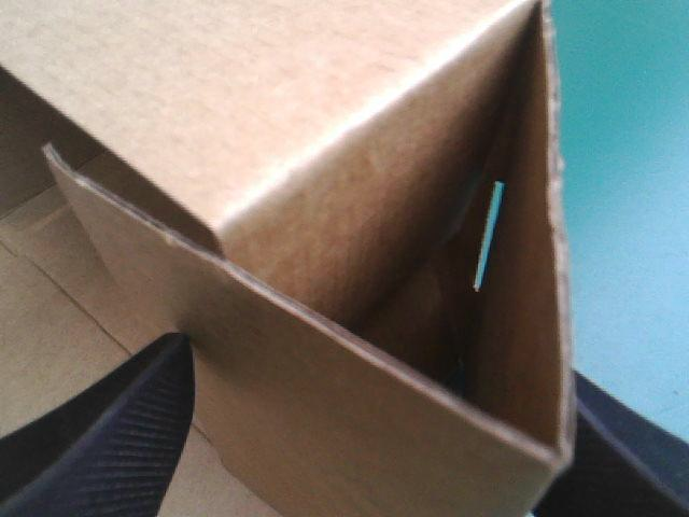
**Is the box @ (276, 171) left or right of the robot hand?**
left

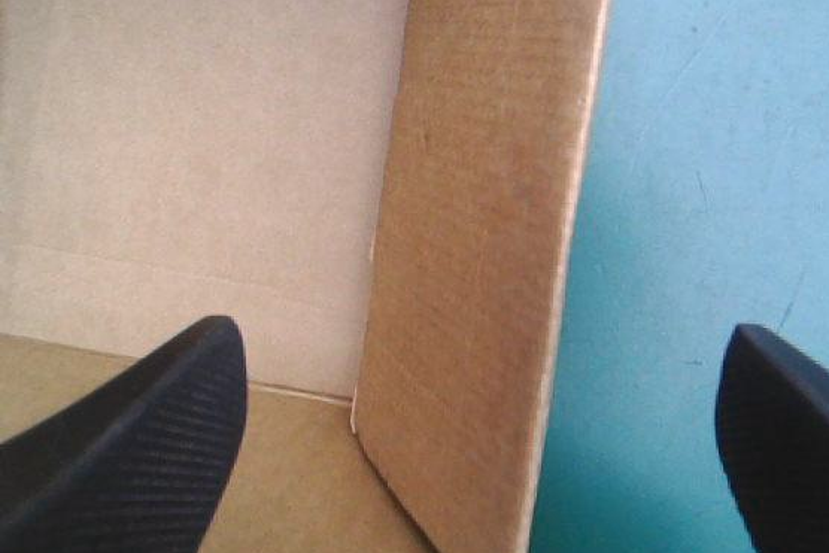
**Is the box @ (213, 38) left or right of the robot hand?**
left

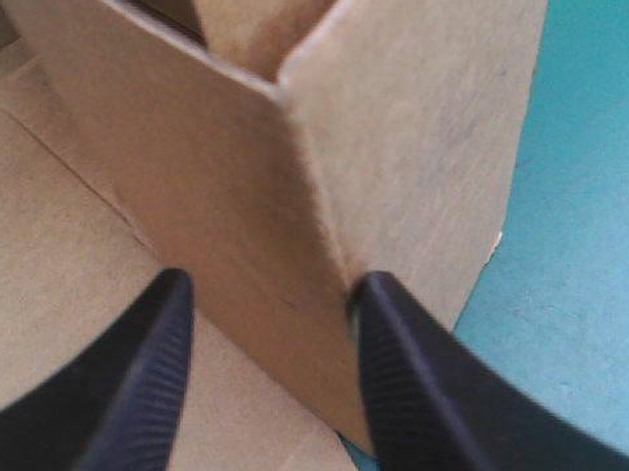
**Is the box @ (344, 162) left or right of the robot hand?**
right

